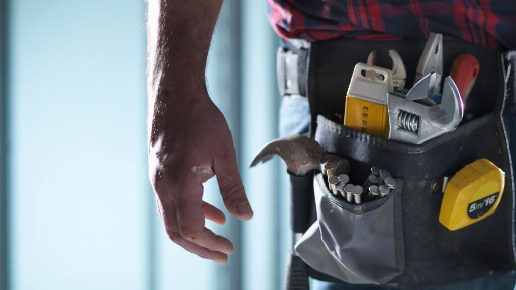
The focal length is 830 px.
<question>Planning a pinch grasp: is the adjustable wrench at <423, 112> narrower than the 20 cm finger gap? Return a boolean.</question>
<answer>true</answer>
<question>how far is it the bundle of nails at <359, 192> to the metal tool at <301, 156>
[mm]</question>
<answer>Looks like 88 mm.</answer>
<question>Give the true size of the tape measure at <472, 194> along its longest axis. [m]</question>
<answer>0.077 m end to end.</answer>
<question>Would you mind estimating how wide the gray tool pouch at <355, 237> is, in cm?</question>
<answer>Around 9.3 cm across.</answer>
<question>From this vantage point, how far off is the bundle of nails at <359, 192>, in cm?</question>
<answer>It's roughly 79.0 cm from the lens.</answer>
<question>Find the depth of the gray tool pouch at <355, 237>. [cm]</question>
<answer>Depth: 81.7 cm.</answer>
